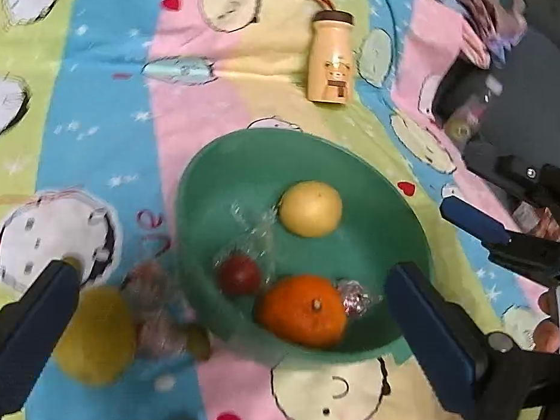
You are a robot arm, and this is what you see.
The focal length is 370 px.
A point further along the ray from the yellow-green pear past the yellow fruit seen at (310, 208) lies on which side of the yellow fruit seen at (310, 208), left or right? right
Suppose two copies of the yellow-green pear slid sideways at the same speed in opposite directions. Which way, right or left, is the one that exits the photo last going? right
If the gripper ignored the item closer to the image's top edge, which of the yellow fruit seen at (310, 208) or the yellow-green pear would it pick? the yellow-green pear
